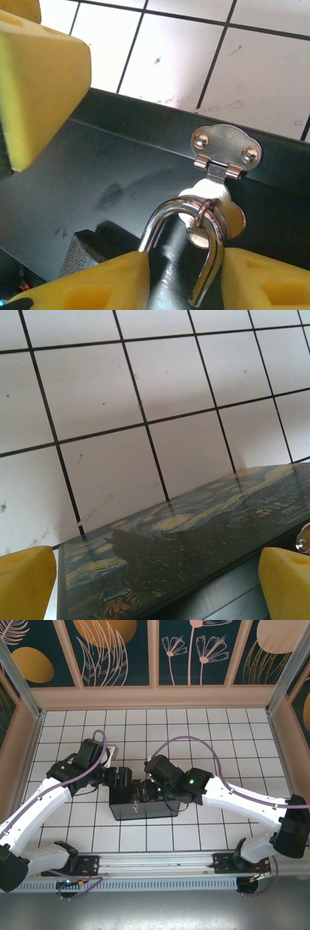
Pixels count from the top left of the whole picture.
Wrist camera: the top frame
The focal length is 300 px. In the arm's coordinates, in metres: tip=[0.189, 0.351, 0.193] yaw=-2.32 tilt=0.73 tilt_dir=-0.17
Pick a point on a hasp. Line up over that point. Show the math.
Hasp: at (226, 151)
Spot straight below the gripper: (196, 260)
Gap right in the picture: about 0.013 m
Gap up in the picture: about 0.036 m
Picture right, in the arm's axes = (cos(yaw), sin(yaw)) = (cos(-2.32), sin(-2.32)) = (-0.681, -0.732)
Picture up, in the arm's axes = (-sin(yaw), cos(yaw)) = (0.732, -0.681)
Move = gap right * picture right + gap up * picture up = 0.013 * (-0.681, -0.732) + 0.036 * (0.732, -0.681) = (0.017, -0.034) m
New position = tip + move = (0.189, 0.351) + (0.017, -0.034) = (0.206, 0.317) m
Length of the move = sqrt(0.017^2 + (-0.034)^2) = 0.038 m
Lined up before the move (within 0.02 m)? 0.038 >= 0.02, so no
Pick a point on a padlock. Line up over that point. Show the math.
Padlock: at (186, 224)
Spot straight below the gripper: (196, 260)
Gap right in the picture: about -0.002 m
Gap up in the picture: about 0.012 m
Picture right, in the arm's axes = (cos(yaw), sin(yaw)) = (cos(-2.32), sin(-2.32)) = (-0.681, -0.732)
Picture up, in the arm's axes = (-sin(yaw), cos(yaw)) = (0.732, -0.681)
Move = gap right * picture right + gap up * picture up = -0.002 * (-0.681, -0.732) + 0.012 * (0.732, -0.681) = (0.010, -0.007) m
New position = tip + move = (0.189, 0.351) + (0.010, -0.007) = (0.199, 0.344) m
Length of the move = sqrt(0.010^2 + (-0.007)^2) = 0.012 m
Lined up before the move (within 0.02 m)? 0.012 < 0.02, so yes
